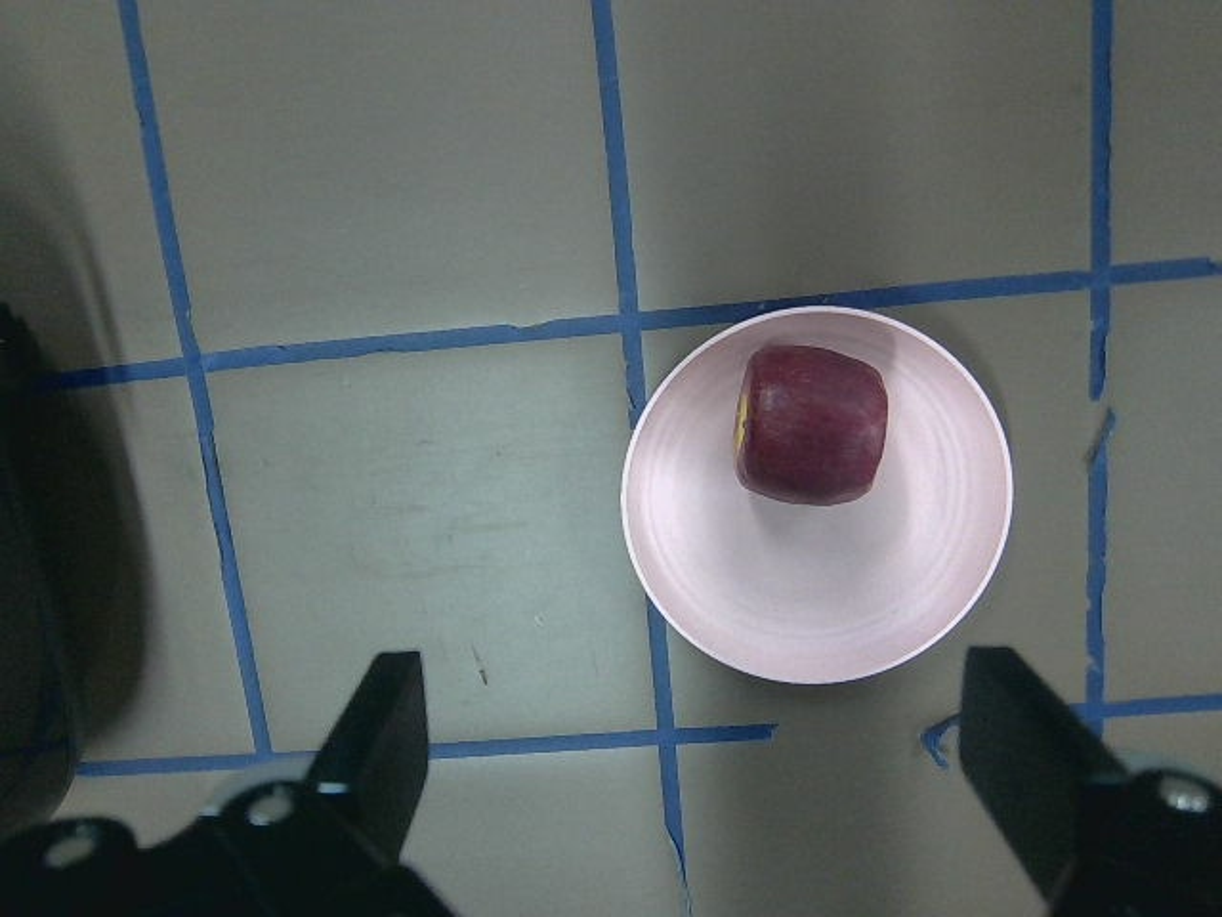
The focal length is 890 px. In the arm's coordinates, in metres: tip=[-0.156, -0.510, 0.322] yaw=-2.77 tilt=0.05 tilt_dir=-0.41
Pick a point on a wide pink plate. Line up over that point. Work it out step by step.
Wide pink plate: pixel (791, 593)
Spot straight below the gripper: (683, 427)
Gap right in the image ≈ 0.057 m
Gap up in the image ≈ -0.093 m
Image right, in the arm's axes = (cos(yaw), sin(yaw)) = (cos(-2.77), sin(-2.77)) = (-0.932, -0.363)
Image up, in the arm's axes = (-sin(yaw), cos(yaw)) = (0.363, -0.932)
Move = gap right · image right + gap up · image up = 0.057 · (-0.932, -0.363) + (-0.093) · (0.363, -0.932) = (-0.087, 0.066) m
Target = tip + move = (-0.156, -0.510) + (-0.087, 0.066) = (-0.243, -0.444) m
Distance to move = √((-0.087)² + 0.066²) = 0.109 m
Lined up before the move (within 0.02 m)? 0.109 ≥ 0.02, so no
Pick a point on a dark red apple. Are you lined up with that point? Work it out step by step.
Dark red apple: pixel (812, 402)
Spot straight below the gripper: (683, 427)
Gap right in the image ≈ 0.057 m
Gap up in the image ≈ 0.019 m
Image right, in the arm's axes = (cos(yaw), sin(yaw)) = (cos(-2.77), sin(-2.77)) = (-0.932, -0.363)
Image up, in the arm's axes = (-sin(yaw), cos(yaw)) = (0.363, -0.932)
Move = gap right · image right + gap up · image up = 0.057 · (-0.932, -0.363) + 0.019 · (0.363, -0.932) = (-0.046, -0.038) m
Target = tip + move = (-0.156, -0.510) + (-0.046, -0.038) = (-0.202, -0.548) m
Distance to move = √((-0.046)² + (-0.038)²) = 0.060 m
Lined up (within 0.02 m)? 0.060 ≥ 0.02, so no
